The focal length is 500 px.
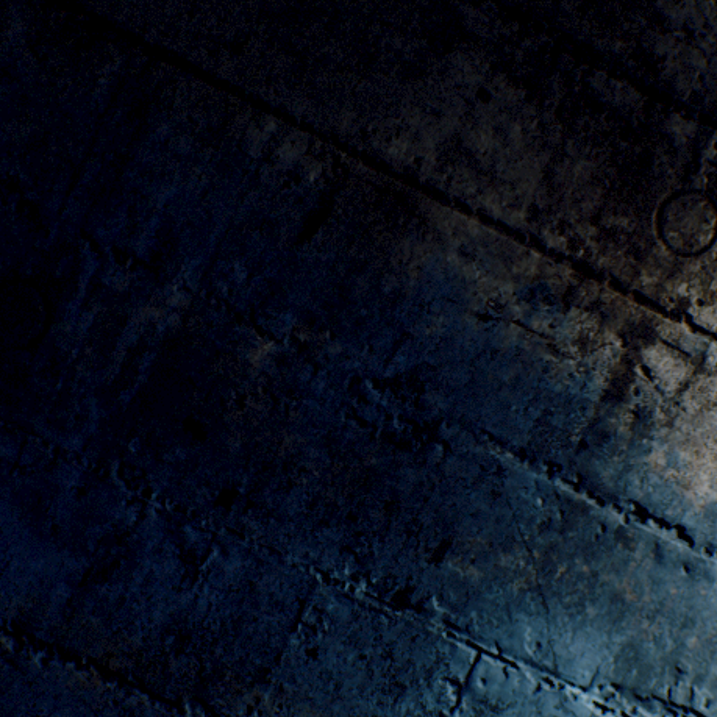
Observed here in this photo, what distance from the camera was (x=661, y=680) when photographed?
3.01 ft

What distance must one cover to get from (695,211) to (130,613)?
47.4 inches

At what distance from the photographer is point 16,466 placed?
0.78 metres

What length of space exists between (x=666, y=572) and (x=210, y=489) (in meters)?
0.82

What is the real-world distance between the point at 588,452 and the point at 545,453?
8cm

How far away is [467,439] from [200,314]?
20.0 inches

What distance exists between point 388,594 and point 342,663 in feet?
0.47

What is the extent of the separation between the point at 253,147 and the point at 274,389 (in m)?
0.41

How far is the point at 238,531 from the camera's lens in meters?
0.83

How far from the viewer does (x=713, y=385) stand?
3.10 ft

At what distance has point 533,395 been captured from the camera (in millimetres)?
901

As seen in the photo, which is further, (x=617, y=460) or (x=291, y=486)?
(x=617, y=460)

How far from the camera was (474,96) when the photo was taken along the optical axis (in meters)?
0.90

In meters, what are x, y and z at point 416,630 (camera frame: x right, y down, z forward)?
(0.10, 0.48, 0.86)

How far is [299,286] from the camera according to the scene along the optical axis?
854mm

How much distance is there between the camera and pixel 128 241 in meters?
0.82

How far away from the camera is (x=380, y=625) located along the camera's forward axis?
855 millimetres

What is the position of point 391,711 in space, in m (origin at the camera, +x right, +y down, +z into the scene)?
(0.06, 0.62, 0.85)

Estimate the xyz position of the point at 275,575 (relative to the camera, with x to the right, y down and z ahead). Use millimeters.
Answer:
(-145, 376, 833)

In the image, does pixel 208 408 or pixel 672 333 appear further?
pixel 672 333

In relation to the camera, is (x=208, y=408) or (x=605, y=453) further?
(x=605, y=453)
